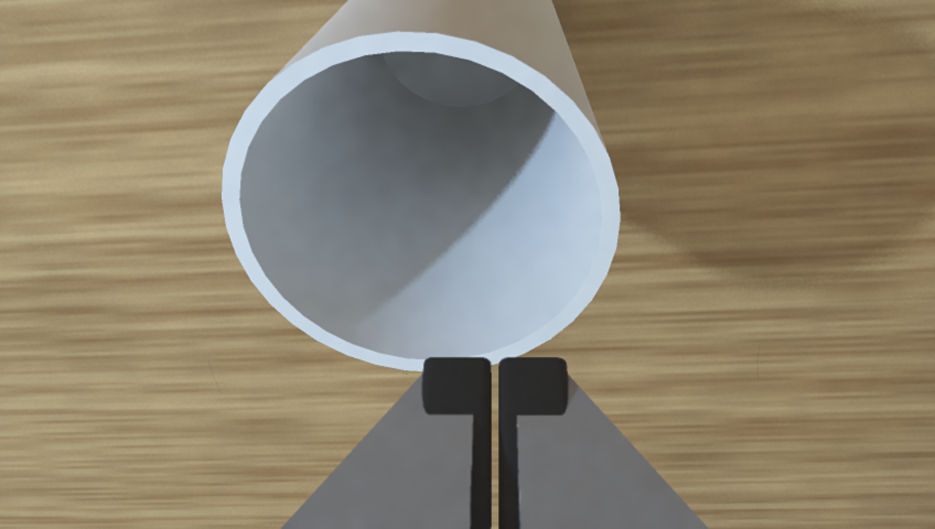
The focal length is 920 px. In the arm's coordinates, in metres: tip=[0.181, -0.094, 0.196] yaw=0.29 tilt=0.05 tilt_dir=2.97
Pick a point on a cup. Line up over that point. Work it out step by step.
Cup: pixel (425, 183)
Going straight down, the gripper lands at: (518, 28)
Gap right in the image ≈ -0.021 m
Gap up in the image ≈ -0.024 m
Image right, in the arm's axes = (cos(yaw), sin(yaw)) = (cos(0.29), sin(0.29)) = (0.958, 0.286)
Image up, in the arm's axes = (-sin(yaw), cos(yaw)) = (-0.286, 0.958)
Move = gap right · image right + gap up · image up = -0.021 · (0.958, 0.286) + (-0.024) · (-0.286, 0.958) = (-0.013, -0.029) m
Target = tip + move = (0.181, -0.094) + (-0.013, -0.029) = (0.168, -0.123) m
Distance to move = √((-0.013)² + (-0.029)²) = 0.032 m
Lined up already (within 0.02 m)? 0.032 ≥ 0.02, so no
